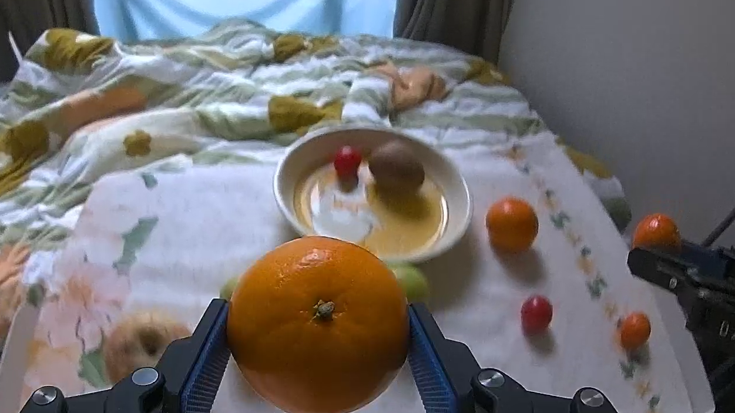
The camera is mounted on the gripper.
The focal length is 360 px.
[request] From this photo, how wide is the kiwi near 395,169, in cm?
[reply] Something like 5.1 cm.
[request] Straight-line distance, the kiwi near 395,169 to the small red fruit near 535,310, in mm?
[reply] About 194 mm.
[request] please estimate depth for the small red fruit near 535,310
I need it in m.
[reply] Roughly 0.266 m.
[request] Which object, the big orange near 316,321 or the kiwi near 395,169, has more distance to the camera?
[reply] That would be the kiwi.
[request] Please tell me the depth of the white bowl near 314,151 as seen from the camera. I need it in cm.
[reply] Estimated at 40.5 cm.
